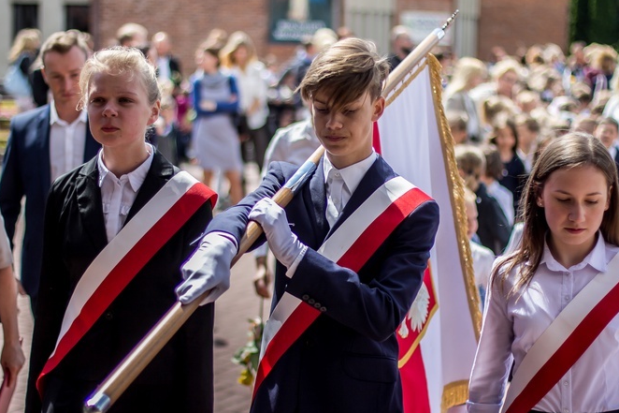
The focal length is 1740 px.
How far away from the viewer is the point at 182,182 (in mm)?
5363

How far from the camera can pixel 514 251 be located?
5282 millimetres

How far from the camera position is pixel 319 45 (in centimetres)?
1589

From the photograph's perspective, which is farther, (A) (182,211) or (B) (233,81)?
(B) (233,81)

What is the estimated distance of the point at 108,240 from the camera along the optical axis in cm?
528

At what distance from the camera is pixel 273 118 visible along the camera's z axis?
2323cm

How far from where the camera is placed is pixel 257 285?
8.87m

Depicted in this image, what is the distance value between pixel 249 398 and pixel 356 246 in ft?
19.0

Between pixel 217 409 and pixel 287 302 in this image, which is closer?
pixel 287 302

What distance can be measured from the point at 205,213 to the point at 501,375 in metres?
1.02

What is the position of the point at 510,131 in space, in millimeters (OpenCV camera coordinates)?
(1573, -587, 13628)

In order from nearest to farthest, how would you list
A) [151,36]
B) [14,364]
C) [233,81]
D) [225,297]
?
1. [14,364]
2. [225,297]
3. [233,81]
4. [151,36]

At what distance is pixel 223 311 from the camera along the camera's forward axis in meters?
14.0

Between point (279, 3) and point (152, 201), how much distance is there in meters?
43.2

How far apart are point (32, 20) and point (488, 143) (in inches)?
1372

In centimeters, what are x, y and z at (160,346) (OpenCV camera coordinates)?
(-32, 30, 370)

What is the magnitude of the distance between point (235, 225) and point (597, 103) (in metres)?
15.5

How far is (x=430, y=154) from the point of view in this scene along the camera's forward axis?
7.32 metres

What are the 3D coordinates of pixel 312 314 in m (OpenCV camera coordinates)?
(0.01, 0.29, 4.63)

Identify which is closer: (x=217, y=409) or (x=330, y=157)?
(x=330, y=157)

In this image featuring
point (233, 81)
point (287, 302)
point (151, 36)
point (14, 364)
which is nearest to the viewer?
point (287, 302)

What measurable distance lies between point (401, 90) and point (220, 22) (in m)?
41.6

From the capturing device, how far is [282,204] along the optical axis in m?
4.65
